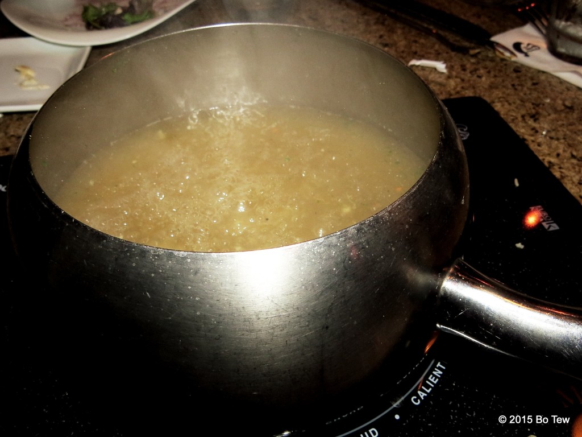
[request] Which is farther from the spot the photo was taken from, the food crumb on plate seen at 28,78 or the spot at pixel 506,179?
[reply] food crumb on plate seen at 28,78
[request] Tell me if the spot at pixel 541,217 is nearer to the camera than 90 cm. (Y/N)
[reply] Y
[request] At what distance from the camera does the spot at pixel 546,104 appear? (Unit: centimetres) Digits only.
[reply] 44.2
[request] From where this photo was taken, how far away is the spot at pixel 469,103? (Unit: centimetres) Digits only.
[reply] 42.8
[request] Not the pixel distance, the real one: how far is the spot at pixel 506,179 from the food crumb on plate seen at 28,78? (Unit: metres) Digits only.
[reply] 0.315
